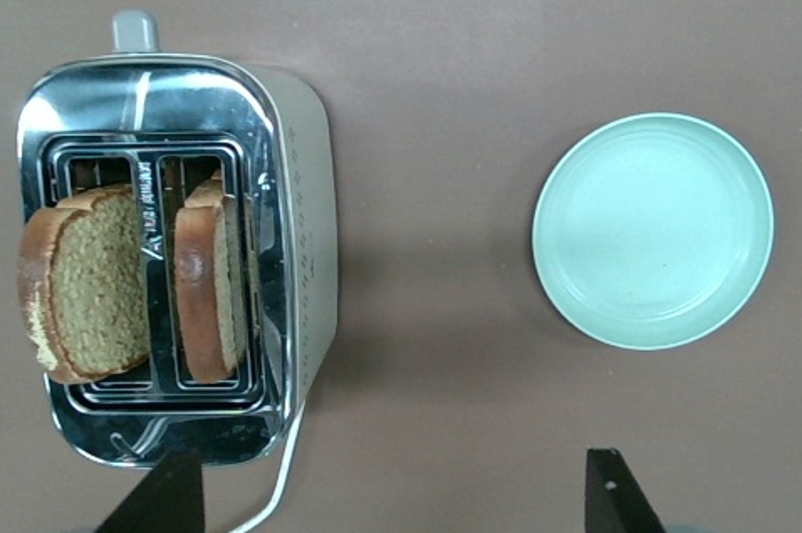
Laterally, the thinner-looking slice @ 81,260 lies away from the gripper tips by 18.3 cm left.
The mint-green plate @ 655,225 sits 43.5 cm from the gripper's fingertips.
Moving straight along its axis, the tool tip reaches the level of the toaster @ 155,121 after 20.2 cm.
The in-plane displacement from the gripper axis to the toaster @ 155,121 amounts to 14.6 cm left and 9.8 cm up.
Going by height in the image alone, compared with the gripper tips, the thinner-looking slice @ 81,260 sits higher.
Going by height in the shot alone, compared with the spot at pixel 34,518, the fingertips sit higher.
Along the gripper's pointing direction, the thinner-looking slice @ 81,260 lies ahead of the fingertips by 18.7 cm.
